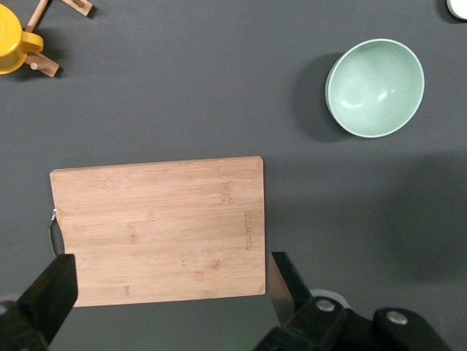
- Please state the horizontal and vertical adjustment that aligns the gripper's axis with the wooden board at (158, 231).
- left: 5.0 cm, then down: 10.2 cm
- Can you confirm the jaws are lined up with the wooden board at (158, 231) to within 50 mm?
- no
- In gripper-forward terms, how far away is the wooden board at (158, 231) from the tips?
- 36.0 cm
